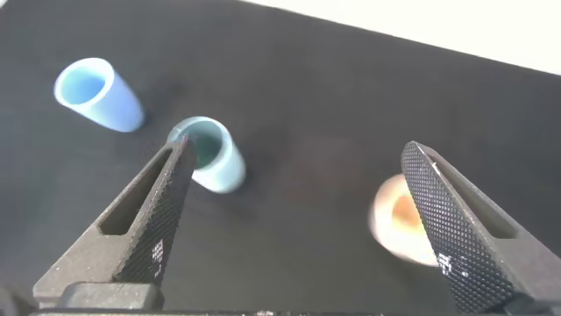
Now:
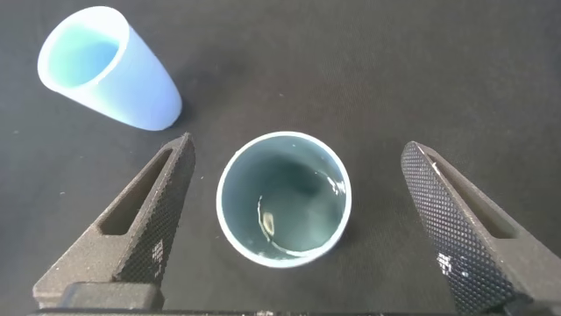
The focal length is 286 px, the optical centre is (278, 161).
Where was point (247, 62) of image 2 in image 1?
[186, 86]
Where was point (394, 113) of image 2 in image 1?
[272, 112]
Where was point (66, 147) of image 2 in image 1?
[62, 148]
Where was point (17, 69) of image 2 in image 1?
[14, 97]
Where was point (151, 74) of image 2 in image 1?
[126, 96]
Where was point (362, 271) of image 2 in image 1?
[254, 197]
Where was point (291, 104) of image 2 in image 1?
[214, 110]
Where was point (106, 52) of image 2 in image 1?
[98, 84]
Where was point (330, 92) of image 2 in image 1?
[236, 102]
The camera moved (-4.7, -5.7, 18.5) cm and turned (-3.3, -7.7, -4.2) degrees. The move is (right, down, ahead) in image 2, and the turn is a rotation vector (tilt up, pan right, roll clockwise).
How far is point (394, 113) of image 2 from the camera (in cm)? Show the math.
Match in image 1: (272, 112)
Lens distortion: small
With the camera's turn undone = (272, 112) rotated by (3.3, 7.7, 4.2) degrees = (315, 96)
Disparity in x = 315 - 394 = -79 px
Pixels from centre = 315 - 278 = 37 px
Depth = (focal length * move right - pixels from centre * move ahead) / disparity = (286 * (-4.7) - 37 * 18.5) / (-79) = (-1344.2 - 684.5) / (-79) = -2028.7 / (-79) = 25.7 cm
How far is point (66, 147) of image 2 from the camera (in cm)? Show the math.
Match in image 1: (62, 148)
Lens distortion: small
With the camera's turn undone = (62, 148) rotated by (3.3, 7.7, 4.2) degrees = (118, 120)
Disparity in x = 118 - 66 = 52 px
Pixels from centre = 118 - 278 = -160 px
Depth = (focal length * move right - pixels from centre * move ahead) / disparity = (286 * (-4.7) - (-160) * 18.5) / 52 = (-1344.2 - (-2960)) / 52 = 1615.8 / 52 = 31.1 cm
